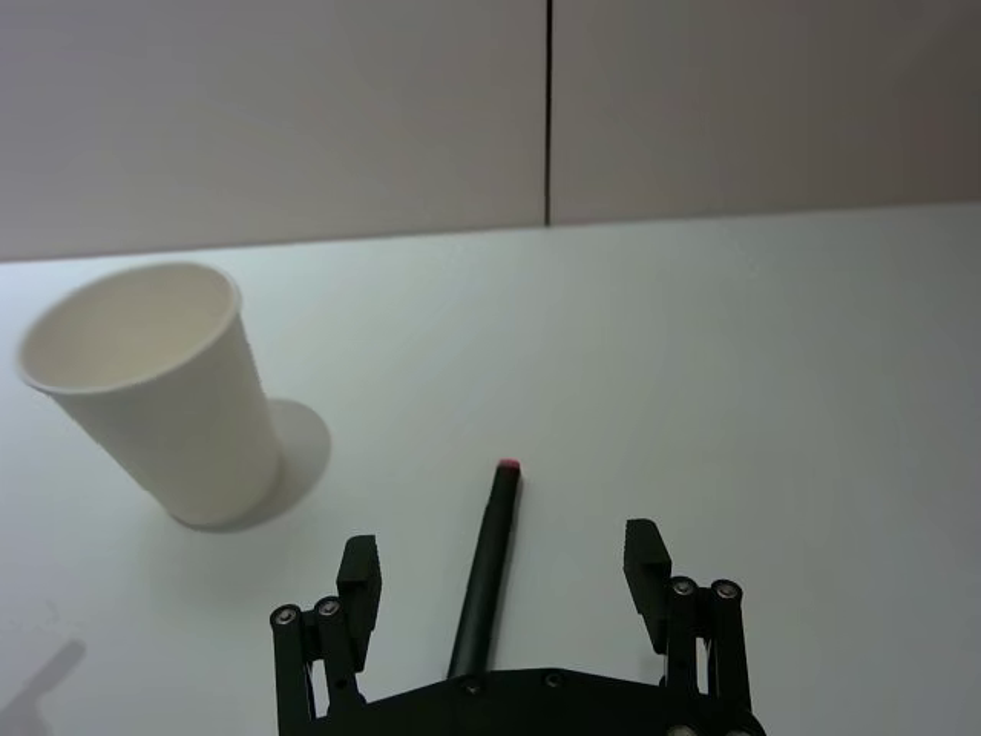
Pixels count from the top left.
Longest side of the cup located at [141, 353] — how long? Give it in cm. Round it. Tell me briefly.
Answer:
End to end, the cup located at [141, 353] spans about 12 cm.
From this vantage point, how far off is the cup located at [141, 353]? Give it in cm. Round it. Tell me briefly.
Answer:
The distance from the camera to the cup located at [141, 353] is 29 cm.
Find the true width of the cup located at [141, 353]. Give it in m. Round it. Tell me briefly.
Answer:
The physical width of the cup located at [141, 353] comes out to 0.08 m.
